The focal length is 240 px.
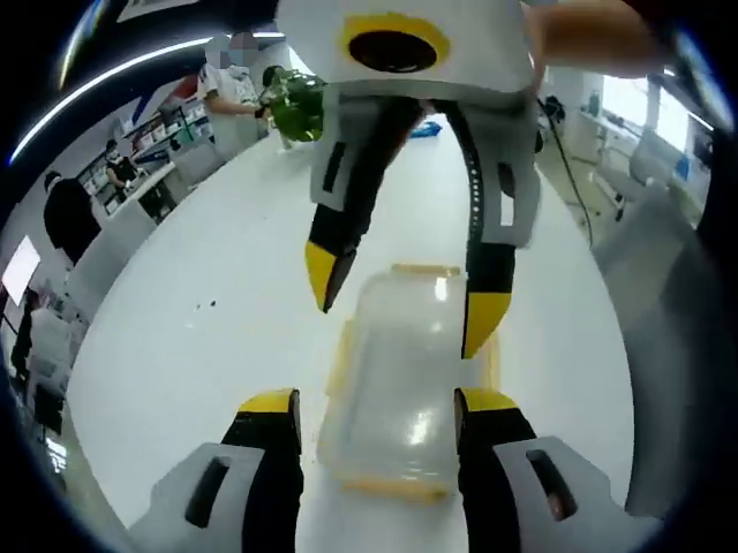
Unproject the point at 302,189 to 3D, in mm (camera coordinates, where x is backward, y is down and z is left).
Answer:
(-515, -197, 168)

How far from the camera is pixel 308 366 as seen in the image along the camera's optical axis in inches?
9.45

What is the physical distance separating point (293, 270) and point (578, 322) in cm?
39.4

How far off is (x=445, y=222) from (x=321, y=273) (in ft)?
0.93

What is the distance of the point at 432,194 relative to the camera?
0.43 metres

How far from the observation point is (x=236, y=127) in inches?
41.02

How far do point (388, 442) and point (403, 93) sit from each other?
0.799 ft

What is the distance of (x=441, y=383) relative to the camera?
0.697 feet

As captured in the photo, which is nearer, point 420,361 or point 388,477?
point 388,477

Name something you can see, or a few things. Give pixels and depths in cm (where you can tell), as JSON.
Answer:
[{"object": "clear plastic food container", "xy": [398, 380]}, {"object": "white table", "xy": [208, 265], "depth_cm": 38.5}]

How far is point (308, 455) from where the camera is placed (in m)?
0.18

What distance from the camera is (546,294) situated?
257mm

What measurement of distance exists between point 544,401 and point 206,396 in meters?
0.38

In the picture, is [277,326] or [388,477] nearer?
[388,477]

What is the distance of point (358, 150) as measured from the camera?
103 millimetres

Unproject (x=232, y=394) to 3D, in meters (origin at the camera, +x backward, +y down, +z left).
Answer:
(-0.221, 0.136, 0.166)

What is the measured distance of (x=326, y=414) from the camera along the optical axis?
0.670 ft

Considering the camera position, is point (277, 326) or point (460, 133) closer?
point (460, 133)
